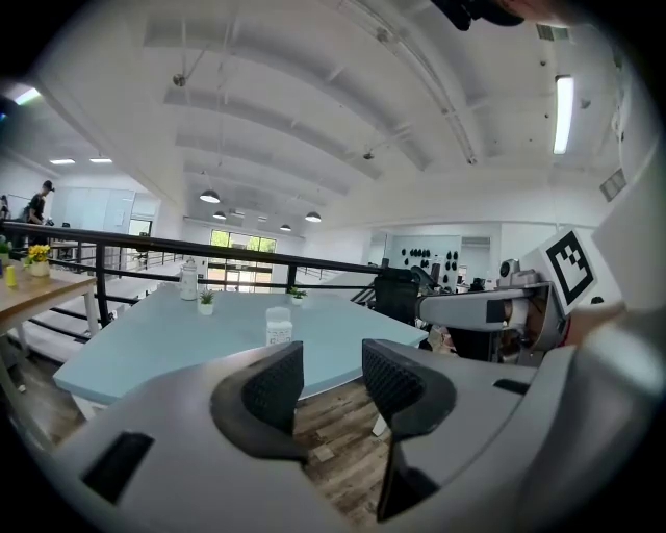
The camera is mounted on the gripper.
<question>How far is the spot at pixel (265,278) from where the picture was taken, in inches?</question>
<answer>247.4 in</answer>
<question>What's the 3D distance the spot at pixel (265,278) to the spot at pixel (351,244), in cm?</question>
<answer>382.1 cm</answer>
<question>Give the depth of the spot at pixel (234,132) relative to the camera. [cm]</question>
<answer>267.4 cm</answer>
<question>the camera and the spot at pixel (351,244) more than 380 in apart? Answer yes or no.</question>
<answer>no</answer>
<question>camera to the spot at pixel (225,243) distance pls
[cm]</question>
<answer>554.6 cm</answer>
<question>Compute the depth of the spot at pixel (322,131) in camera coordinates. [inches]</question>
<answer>112.2 in</answer>
